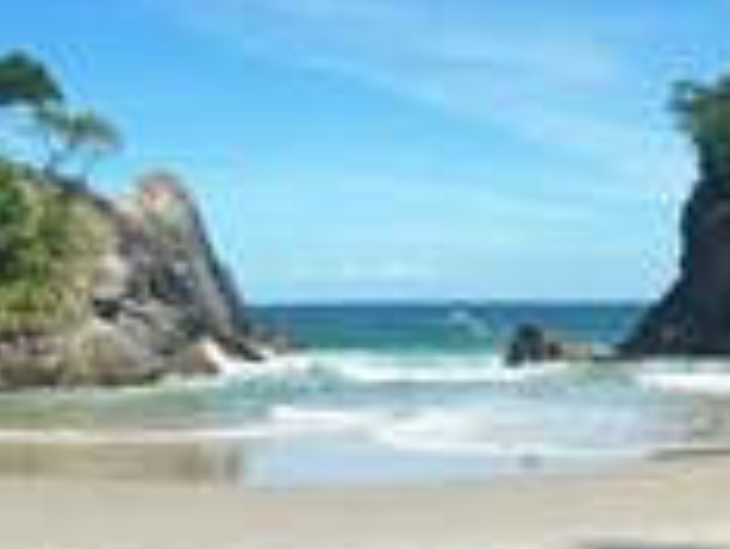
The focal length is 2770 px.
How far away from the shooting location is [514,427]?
107ft

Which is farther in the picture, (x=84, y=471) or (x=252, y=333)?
(x=252, y=333)

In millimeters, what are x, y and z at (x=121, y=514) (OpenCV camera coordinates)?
(-1599, 1590, 18464)

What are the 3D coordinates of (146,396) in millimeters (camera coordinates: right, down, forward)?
(-3497, 1963, 45000)

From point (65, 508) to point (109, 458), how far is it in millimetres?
7236

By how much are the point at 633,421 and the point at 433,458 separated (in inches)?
306

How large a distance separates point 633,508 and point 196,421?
16.9 m

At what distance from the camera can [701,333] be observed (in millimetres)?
69901

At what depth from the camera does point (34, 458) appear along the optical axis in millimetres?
26327

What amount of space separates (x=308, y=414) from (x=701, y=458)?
41.4 feet

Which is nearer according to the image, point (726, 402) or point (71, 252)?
point (726, 402)

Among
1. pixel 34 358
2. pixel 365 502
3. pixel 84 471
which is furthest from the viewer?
pixel 34 358

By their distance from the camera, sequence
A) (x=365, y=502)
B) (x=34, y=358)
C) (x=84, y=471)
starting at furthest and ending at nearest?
(x=34, y=358) > (x=84, y=471) > (x=365, y=502)

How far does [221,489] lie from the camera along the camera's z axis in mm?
20998

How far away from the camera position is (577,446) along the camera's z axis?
28.2m

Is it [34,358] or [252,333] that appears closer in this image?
[34,358]

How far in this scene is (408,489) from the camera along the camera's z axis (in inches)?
829

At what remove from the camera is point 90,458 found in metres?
26.1

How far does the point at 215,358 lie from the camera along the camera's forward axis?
60.0 m

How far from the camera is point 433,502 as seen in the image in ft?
64.0

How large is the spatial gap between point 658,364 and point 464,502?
41537 millimetres

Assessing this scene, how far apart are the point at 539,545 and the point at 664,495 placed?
160 inches

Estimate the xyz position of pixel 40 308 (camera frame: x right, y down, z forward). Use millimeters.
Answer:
(-6198, 660, 53728)
